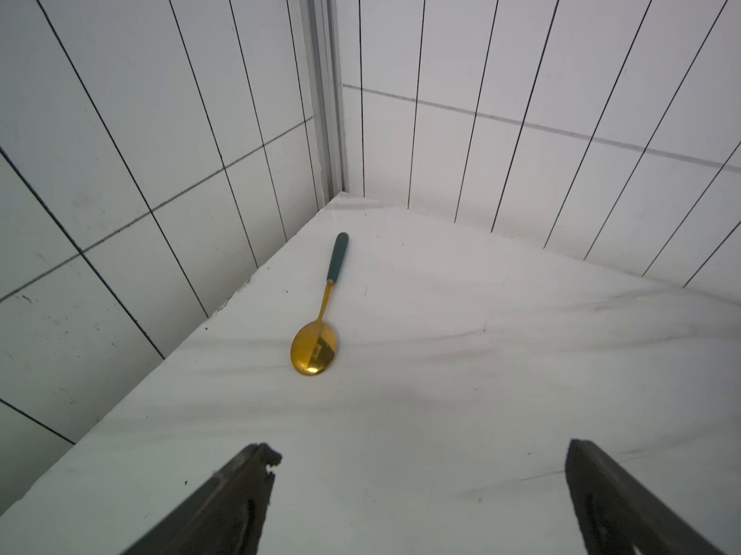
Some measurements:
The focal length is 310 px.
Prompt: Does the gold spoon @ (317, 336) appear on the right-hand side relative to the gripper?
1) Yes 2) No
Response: 2

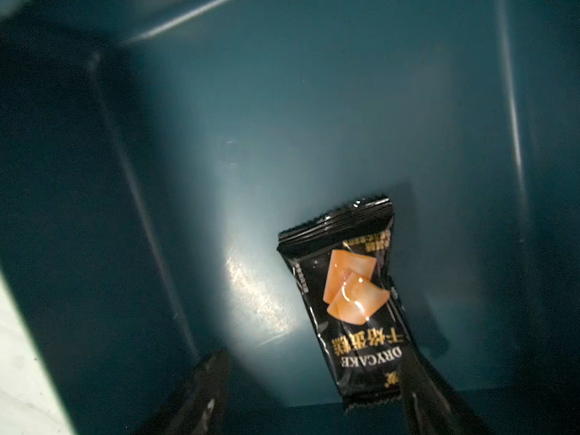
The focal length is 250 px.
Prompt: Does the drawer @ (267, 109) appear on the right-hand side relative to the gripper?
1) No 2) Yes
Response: 1

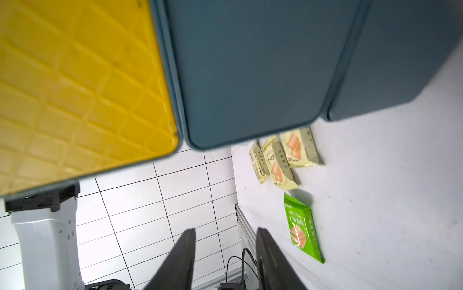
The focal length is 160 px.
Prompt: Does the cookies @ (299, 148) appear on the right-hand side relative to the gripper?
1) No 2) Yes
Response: 2

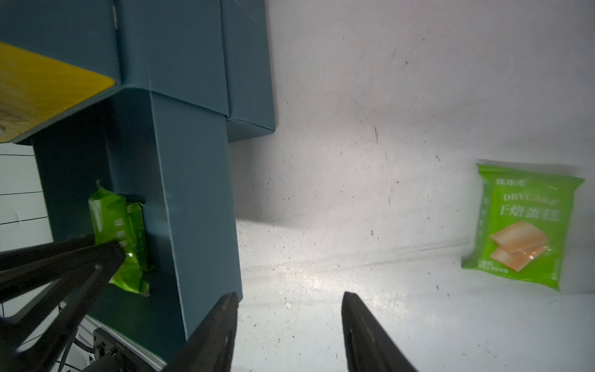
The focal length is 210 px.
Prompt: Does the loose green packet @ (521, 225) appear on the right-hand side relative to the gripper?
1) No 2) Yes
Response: 2

